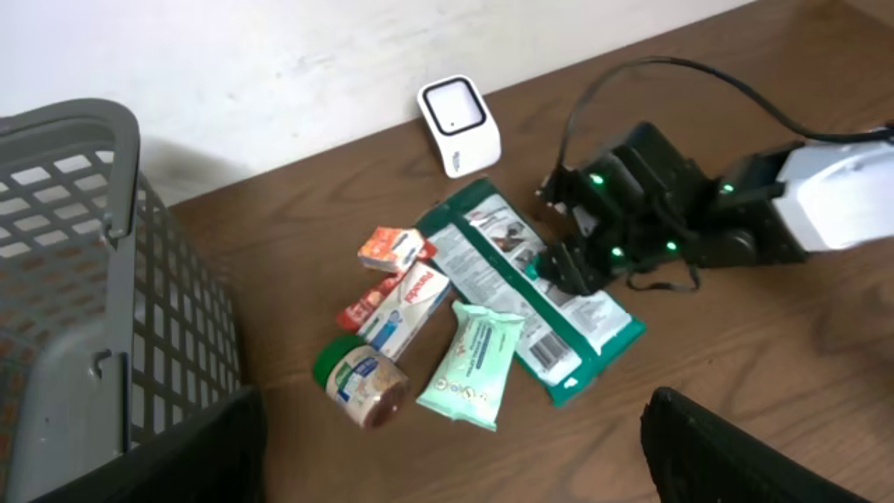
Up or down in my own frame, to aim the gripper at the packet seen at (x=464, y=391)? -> down
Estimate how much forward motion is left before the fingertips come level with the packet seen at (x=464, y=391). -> 0.291 metres
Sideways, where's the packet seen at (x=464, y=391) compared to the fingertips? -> right: 0.014 metres
